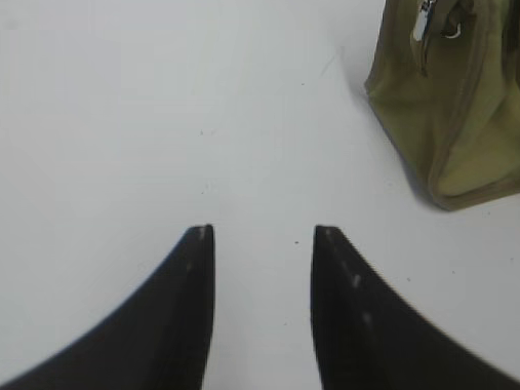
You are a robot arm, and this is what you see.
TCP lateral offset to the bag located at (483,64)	Right 6 inches
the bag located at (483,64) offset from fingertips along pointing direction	9 inches
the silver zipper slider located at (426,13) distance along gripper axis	11 inches
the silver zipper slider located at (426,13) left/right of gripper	Right
